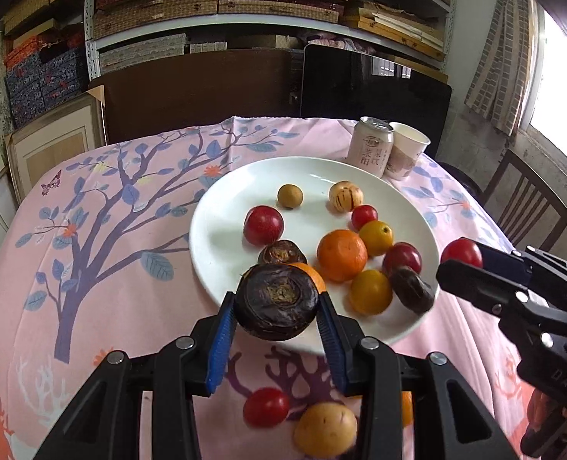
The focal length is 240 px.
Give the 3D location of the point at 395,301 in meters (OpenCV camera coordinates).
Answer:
(0.104, 0.065, 0.195)

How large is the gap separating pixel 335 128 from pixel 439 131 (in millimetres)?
1133

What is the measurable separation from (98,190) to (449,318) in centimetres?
49.1

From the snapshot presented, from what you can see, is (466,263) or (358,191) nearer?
(466,263)

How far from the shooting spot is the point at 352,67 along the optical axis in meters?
0.822

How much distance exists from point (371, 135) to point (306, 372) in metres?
0.302

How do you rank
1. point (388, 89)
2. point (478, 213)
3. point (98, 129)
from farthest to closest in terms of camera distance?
point (388, 89) → point (98, 129) → point (478, 213)

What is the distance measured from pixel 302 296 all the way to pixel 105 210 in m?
0.290

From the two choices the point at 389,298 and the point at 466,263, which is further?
the point at 389,298

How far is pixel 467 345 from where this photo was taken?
169mm

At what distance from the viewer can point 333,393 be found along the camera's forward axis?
0.475 feet

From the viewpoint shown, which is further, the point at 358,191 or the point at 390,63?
the point at 390,63

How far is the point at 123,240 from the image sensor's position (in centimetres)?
22.1

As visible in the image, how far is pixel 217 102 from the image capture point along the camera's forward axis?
87.0 cm

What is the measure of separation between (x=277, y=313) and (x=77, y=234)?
0.290 metres

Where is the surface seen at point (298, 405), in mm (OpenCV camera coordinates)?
(12, 127, 137)

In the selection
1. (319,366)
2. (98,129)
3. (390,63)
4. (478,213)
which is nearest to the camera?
(319,366)

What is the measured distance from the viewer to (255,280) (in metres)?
0.110

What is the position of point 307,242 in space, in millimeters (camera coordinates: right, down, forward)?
(25, 12, 244)

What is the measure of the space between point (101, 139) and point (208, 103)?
18.91 inches

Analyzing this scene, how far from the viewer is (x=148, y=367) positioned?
6.2cm

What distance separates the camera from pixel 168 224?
0.249 meters

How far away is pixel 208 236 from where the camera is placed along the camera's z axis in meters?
0.213
